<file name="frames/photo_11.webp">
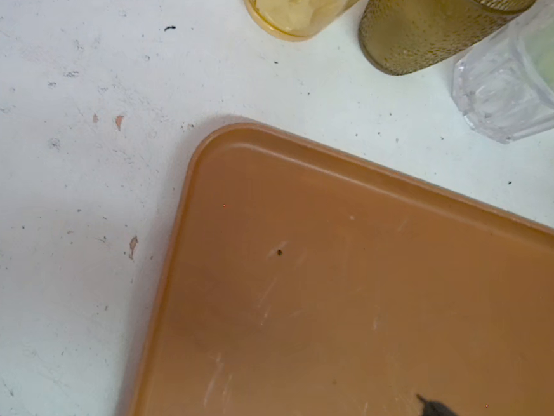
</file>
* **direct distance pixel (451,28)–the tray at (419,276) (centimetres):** 12.9
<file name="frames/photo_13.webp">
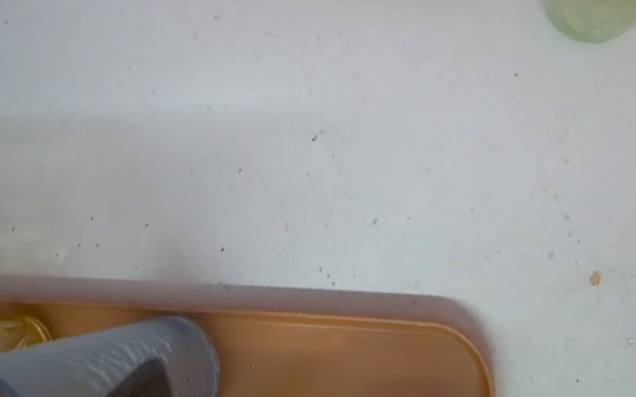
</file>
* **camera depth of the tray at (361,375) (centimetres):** 32.3
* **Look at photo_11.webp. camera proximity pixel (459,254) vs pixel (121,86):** pixel (121,86)
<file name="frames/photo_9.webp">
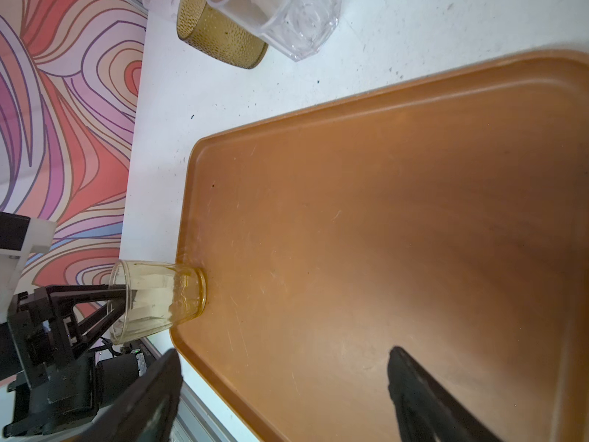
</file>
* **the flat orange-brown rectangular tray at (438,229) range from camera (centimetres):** 15.1
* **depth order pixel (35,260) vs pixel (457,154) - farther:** pixel (35,260)
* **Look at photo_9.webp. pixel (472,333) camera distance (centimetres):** 13.7
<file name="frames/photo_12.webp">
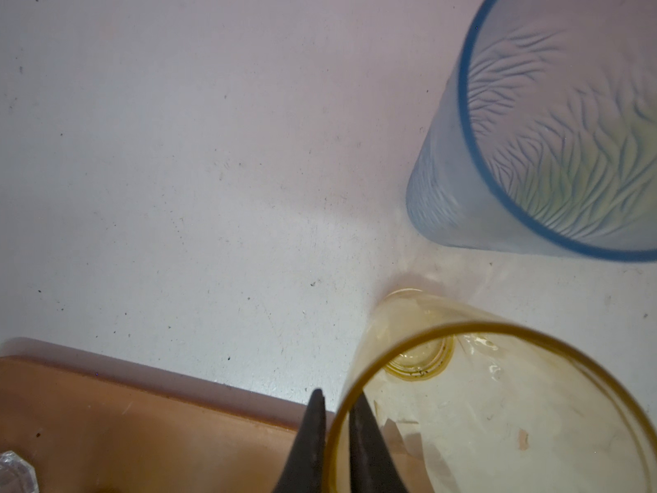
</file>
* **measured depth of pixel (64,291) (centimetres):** 23.7
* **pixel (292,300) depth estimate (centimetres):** 21.5
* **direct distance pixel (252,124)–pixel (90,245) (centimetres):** 16.5
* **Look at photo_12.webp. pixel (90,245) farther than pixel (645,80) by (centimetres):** 14.4
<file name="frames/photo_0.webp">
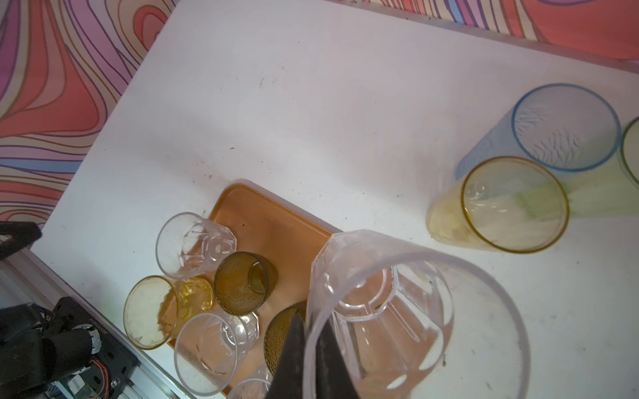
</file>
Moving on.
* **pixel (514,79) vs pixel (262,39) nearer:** pixel (514,79)
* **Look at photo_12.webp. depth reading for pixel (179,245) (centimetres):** 22.6
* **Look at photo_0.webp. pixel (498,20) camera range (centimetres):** 38.5
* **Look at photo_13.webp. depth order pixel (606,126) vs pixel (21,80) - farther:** pixel (21,80)
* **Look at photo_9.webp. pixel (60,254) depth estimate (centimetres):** 54.8
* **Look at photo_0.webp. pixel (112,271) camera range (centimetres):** 41.9
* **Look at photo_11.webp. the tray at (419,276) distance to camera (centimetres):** 26.7
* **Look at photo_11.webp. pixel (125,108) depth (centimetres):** 22.0
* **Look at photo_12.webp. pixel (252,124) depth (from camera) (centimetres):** 22.2
